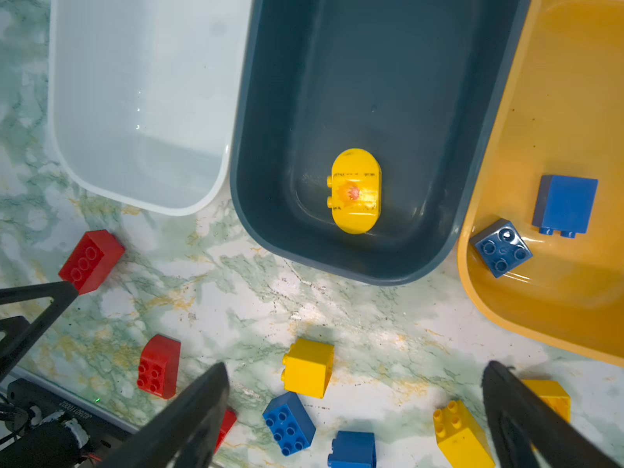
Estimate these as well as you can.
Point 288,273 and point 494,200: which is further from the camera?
point 288,273
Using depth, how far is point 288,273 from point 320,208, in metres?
0.072
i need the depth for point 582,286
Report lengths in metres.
0.184
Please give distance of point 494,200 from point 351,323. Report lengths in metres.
0.166
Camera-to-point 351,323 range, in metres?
0.258
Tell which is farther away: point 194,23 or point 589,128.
point 194,23
